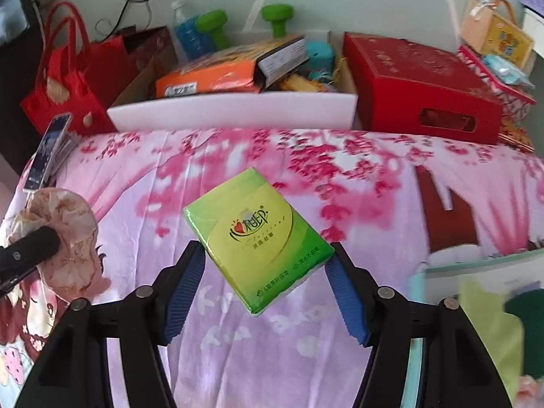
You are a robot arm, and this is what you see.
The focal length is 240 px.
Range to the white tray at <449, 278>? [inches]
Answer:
6.6in.
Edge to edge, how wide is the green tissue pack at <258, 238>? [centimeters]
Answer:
I'd say 4.5cm.
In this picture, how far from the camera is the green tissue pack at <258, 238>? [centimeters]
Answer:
10.7cm, roughly.
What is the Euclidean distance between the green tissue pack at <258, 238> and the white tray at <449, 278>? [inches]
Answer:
Estimated: 8.2in.
